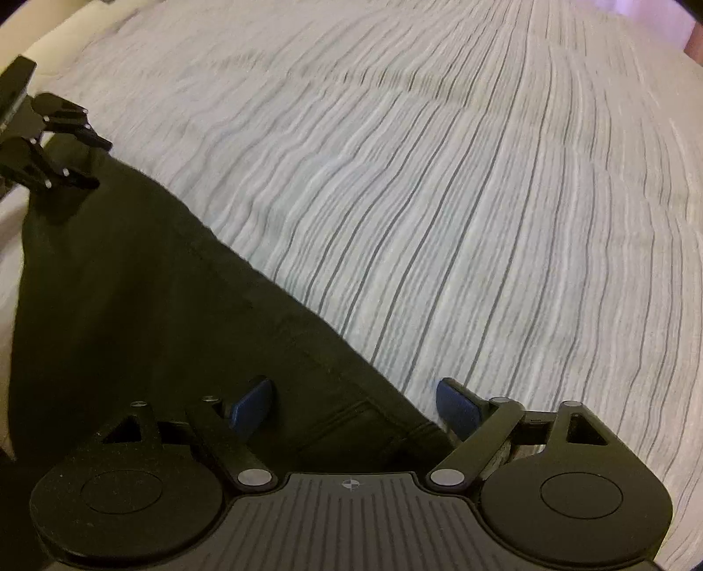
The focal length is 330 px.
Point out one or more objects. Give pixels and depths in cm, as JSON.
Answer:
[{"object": "bed", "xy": [439, 197], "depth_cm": 18.3}, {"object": "black garment", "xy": [131, 316], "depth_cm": 16.3}]

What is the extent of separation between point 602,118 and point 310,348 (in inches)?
12.46

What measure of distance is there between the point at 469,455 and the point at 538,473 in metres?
0.02

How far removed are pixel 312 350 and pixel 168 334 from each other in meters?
0.09

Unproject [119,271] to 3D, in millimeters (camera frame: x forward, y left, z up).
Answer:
(167, 146, 21)

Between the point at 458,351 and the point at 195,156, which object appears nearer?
the point at 458,351

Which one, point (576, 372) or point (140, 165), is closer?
point (576, 372)

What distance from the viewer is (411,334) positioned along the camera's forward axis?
0.16m

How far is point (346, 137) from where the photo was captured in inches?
8.24

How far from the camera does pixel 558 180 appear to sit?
0.18 metres

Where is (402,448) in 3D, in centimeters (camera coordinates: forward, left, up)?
(12.2, -2.0, -5.8)

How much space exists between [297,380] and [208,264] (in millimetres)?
80

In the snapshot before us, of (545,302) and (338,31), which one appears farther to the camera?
(338,31)

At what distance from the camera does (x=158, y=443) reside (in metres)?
0.06

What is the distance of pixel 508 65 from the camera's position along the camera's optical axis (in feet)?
0.76

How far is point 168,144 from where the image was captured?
9.39 inches

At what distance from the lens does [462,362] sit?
0.15 metres

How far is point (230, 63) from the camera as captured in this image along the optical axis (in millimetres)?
283
